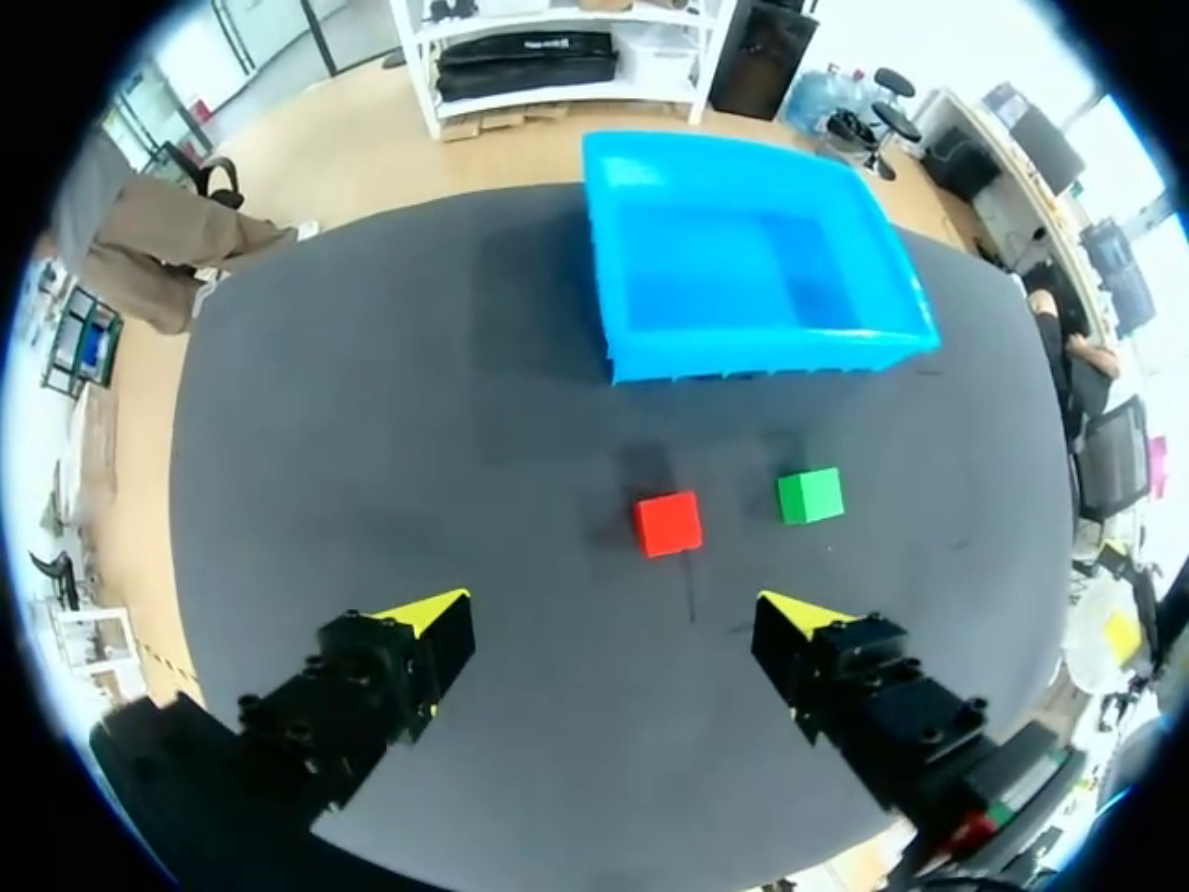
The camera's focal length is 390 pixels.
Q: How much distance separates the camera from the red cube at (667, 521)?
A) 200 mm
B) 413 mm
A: A
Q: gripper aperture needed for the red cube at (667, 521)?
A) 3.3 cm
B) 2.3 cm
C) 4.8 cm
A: A
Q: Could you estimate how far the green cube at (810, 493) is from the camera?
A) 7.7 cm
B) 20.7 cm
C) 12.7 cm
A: B
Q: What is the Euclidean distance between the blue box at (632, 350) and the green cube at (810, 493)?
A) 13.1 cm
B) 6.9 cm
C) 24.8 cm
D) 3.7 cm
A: A
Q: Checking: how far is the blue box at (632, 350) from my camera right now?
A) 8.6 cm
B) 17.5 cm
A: B
